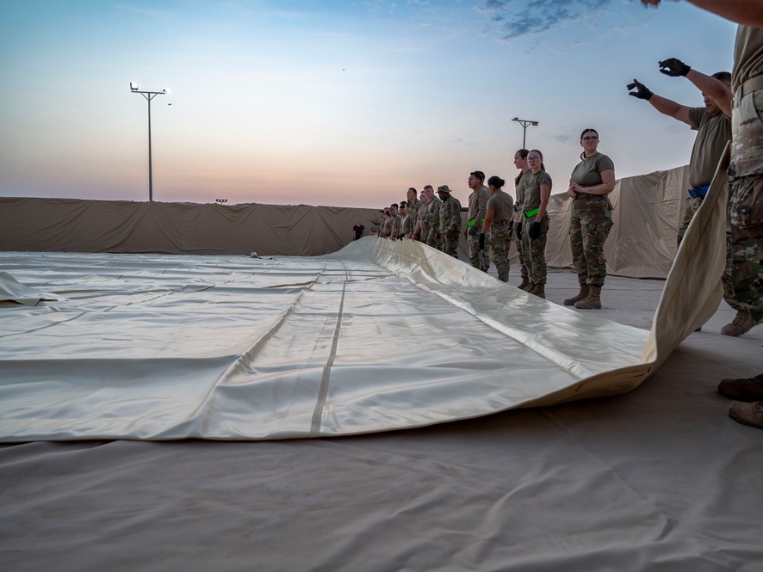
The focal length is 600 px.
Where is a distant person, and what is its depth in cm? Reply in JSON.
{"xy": [590, 219], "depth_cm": 470.2}
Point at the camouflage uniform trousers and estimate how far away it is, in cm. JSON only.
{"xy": [590, 237], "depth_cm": 470.2}
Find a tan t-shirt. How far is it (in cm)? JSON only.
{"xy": [707, 144], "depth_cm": 317.4}
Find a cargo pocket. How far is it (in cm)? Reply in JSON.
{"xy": [760, 187], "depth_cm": 175.6}
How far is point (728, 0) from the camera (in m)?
1.644
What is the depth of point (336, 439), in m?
1.590
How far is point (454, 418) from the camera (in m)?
1.656
